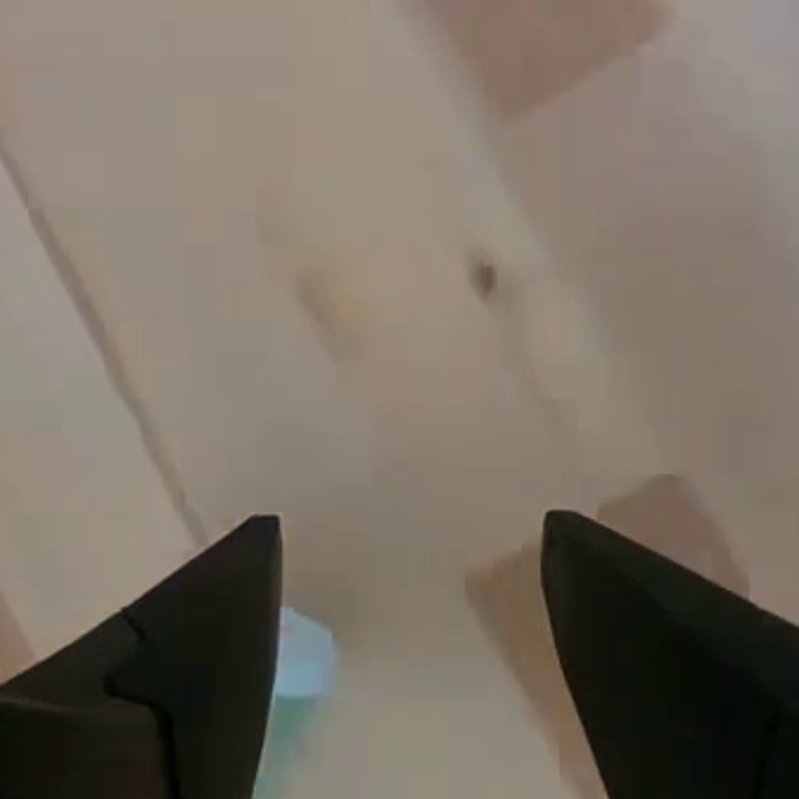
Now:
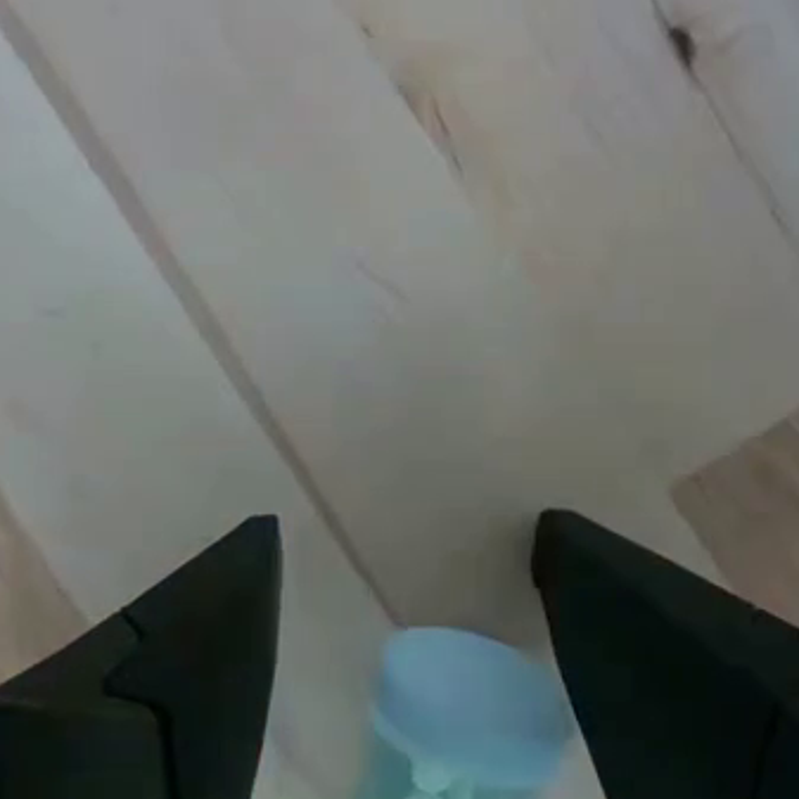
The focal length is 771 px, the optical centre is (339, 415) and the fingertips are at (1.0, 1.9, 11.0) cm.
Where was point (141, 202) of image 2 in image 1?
[113, 347]
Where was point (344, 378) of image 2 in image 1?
[243, 484]
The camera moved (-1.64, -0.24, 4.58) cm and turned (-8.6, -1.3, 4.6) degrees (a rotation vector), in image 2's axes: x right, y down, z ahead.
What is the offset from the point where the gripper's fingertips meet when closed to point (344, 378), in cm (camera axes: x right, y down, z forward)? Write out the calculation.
Same point in image 1: (243, 484)
Lens distortion: small
Without the rotation = (243, 484) rotated by (8.6, 1.3, -4.6) degrees = (262, 375)
Shift in x = 262 - 344 = -82 px
Pixels from centre = 262 - 339 = -77 px
Depth = (focal length * move right - pixels from centre * move ahead) / shift = (771 * (-1.64) - (-77) * 4.58) / (-82) = (-1264.44 - (-352.66)) / (-82) = -911.78 / (-82) = 11.1 cm
Right of the camera = (x - centre x) * depth / focal length = (344 - 339) * 11.1 / 771 = 0.1 cm
Down from the camera = (y - centre y) * depth / focal length = (378 - 415) * 11.1 / 771 = -0.5 cm
Offset = (right, down, depth) - fingertips = (0.1, -0.5, 11.1) - (1.0, 1.9, 11.0) = (-0.9, -2.4, 0.1) cm
If I closed now, would that point be between the fingertips? no
